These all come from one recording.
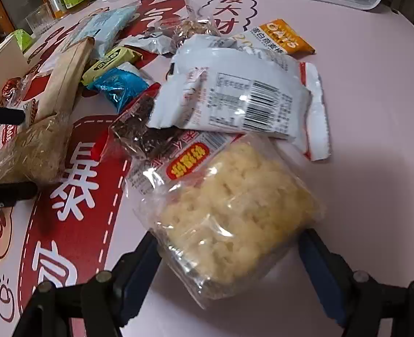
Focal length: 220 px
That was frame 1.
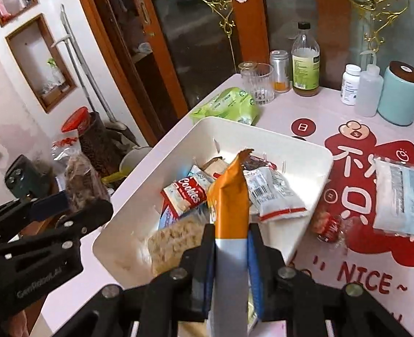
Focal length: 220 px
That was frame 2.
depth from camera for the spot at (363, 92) About 15.7 in
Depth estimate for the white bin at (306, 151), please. About 12.5 in
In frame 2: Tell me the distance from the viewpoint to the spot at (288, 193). About 12.6 in
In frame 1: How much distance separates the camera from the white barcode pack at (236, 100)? About 5.0 in
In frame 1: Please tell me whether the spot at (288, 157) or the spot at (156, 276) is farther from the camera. The spot at (288, 157)
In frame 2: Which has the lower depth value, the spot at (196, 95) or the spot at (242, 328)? The spot at (242, 328)
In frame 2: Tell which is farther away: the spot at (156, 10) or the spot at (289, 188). The spot at (156, 10)
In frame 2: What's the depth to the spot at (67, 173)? About 6.7 in
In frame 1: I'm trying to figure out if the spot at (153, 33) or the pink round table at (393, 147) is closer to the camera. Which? The pink round table at (393, 147)
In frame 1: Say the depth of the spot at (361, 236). About 4.3 in
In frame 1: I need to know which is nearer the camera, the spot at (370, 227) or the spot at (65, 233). The spot at (370, 227)
